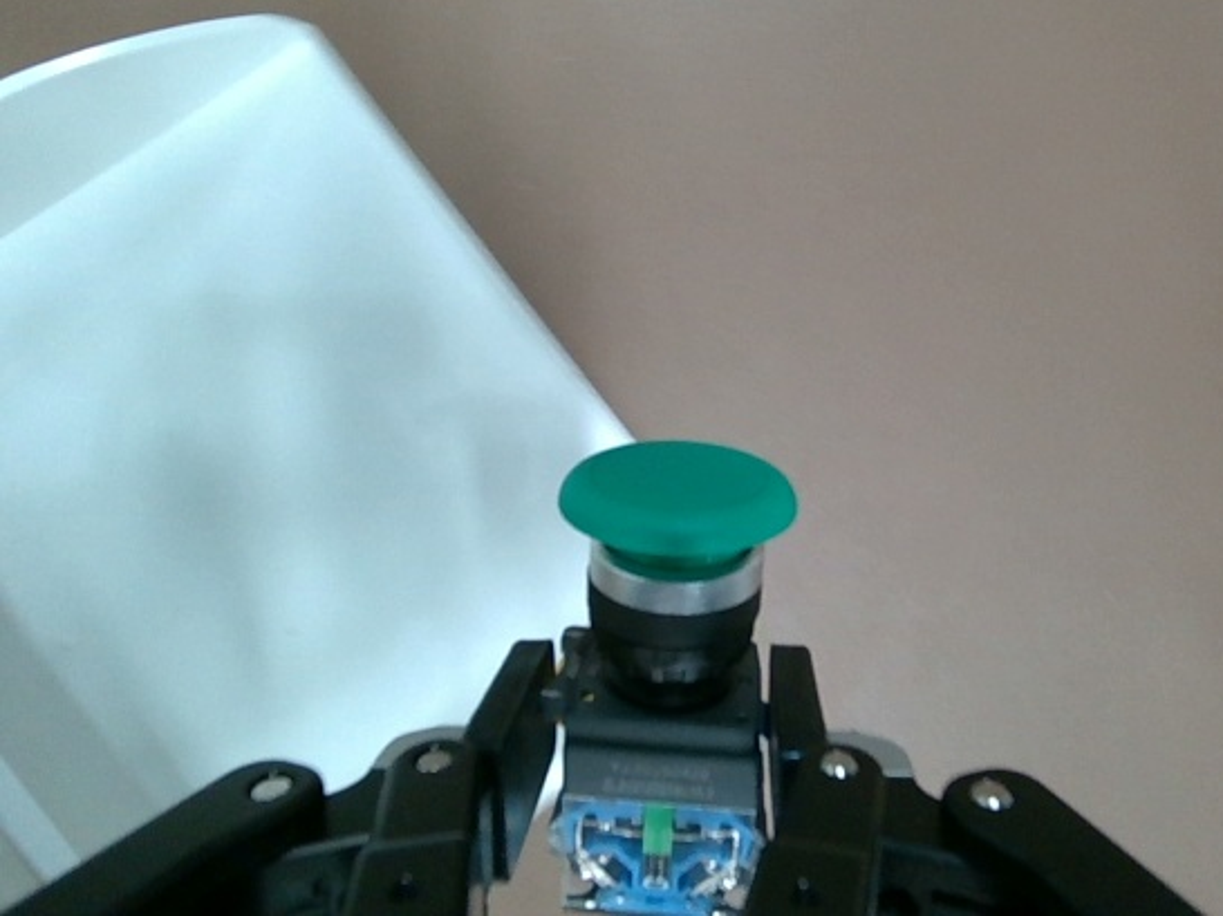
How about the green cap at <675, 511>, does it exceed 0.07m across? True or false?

False

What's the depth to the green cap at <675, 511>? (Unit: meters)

0.130m

